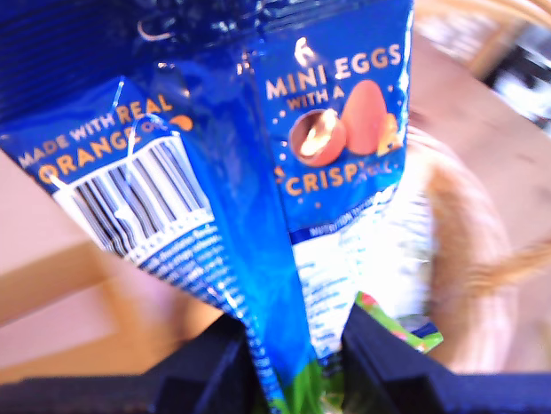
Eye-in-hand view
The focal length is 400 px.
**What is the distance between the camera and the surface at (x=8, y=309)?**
I'd estimate 26.9 cm.

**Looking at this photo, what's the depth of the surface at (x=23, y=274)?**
Estimated at 26.1 cm.

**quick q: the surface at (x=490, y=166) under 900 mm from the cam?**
yes

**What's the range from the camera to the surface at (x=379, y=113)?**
Approximately 8.5 cm.

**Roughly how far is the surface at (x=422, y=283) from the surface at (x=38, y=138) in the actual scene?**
28.3 cm

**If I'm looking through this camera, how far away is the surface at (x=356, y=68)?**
Estimated at 8.2 cm.

